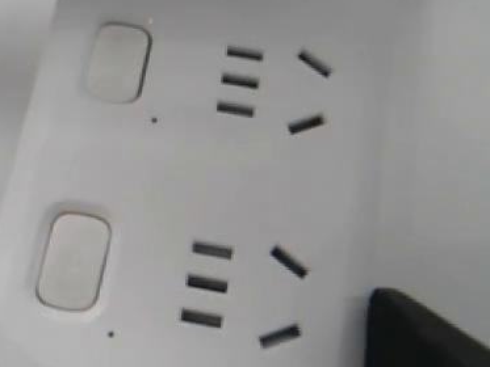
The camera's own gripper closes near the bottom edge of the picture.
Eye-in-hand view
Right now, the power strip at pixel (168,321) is 0.5 in from the gripper tips.
